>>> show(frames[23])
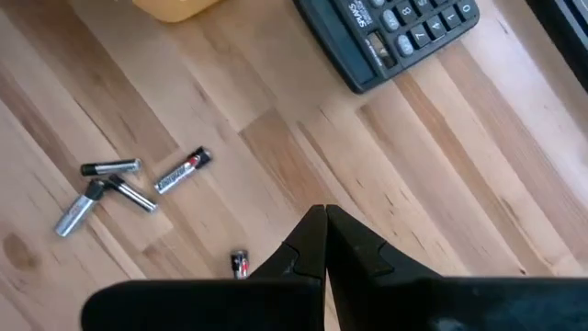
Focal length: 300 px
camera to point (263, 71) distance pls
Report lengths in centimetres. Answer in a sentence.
The depth of point (263, 71) is 25.0cm.
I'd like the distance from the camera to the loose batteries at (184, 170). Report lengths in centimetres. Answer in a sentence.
The scene depth at the loose batteries at (184, 170) is 23.7cm.
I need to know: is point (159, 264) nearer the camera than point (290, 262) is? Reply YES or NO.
NO
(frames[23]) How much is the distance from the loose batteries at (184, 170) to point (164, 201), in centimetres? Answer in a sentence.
As the crow flies, the loose batteries at (184, 170) to point (164, 201) is 3.3cm.
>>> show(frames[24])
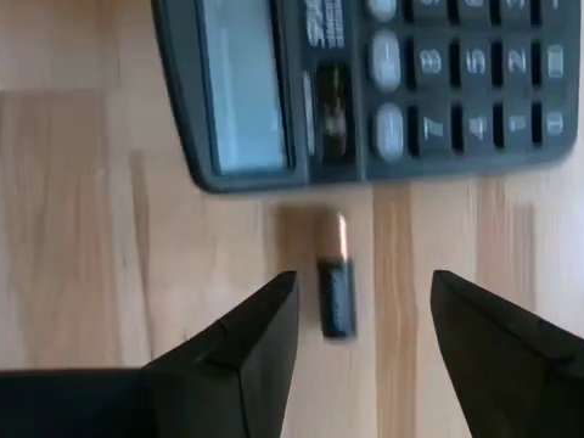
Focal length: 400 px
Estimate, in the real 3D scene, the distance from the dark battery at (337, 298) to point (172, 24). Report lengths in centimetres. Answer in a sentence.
The vector from the dark battery at (337, 298) to point (172, 24) has a length of 10.8cm.
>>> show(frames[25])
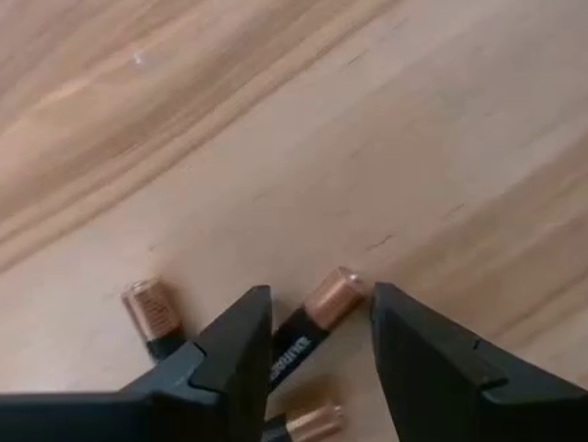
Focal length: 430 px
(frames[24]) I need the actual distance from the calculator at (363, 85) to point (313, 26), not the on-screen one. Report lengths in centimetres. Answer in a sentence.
The distance of the calculator at (363, 85) from point (313, 26) is about 2.3cm.
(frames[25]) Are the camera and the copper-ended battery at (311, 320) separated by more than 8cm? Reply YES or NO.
YES
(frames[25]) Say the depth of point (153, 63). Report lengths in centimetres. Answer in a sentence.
In camera coordinates, point (153, 63) has a depth of 10.6cm.
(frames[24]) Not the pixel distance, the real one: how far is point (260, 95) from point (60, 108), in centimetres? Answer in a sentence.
The distance of point (260, 95) from point (60, 108) is about 7.9cm.
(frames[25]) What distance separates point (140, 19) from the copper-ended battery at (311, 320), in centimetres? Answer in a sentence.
Measured point to point, point (140, 19) and the copper-ended battery at (311, 320) are 8.3cm apart.
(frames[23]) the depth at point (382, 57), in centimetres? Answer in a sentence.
From where the picture was taken, point (382, 57) is about 22.9cm away.
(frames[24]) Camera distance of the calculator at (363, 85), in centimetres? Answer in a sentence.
In camera coordinates, the calculator at (363, 85) has a depth of 12.2cm.
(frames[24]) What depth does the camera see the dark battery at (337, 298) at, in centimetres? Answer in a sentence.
The range from the camera to the dark battery at (337, 298) is 15.6cm.
